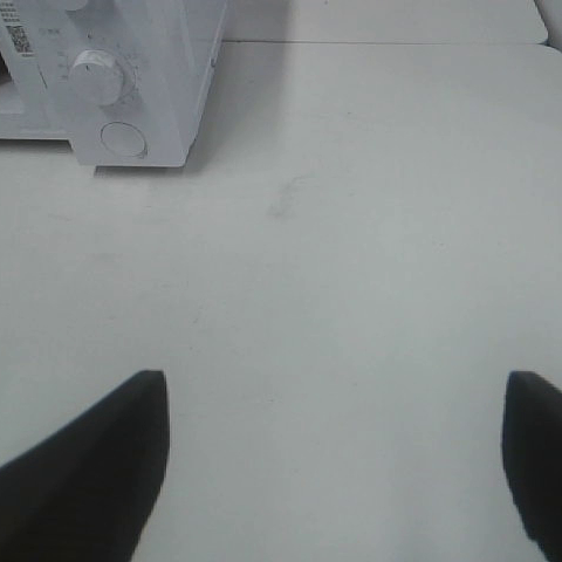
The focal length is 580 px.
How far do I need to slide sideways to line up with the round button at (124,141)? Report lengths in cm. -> 17.2 cm left
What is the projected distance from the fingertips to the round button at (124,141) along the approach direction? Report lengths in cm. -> 39.9 cm
